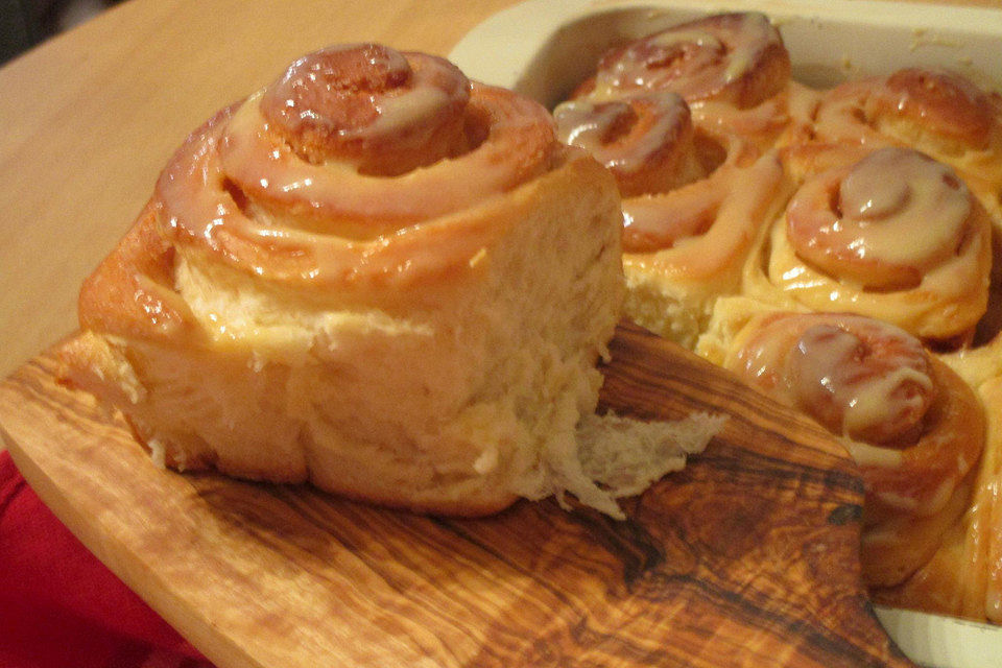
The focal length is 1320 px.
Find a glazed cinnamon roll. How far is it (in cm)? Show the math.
Pixel: (363, 290)
Edge pixels: (84, 315), (618, 265)
Span in the image = sqrt((618 - 84)^2 + (315 - 265)^2) = 536 px
Actual span: about 9.8 cm
Depth = focal length * actual span / span in the image = 1320 * 9.8 / 536 = 24.1 cm
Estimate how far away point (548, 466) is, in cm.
26.2
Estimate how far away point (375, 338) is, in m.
0.229
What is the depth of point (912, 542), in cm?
29.0
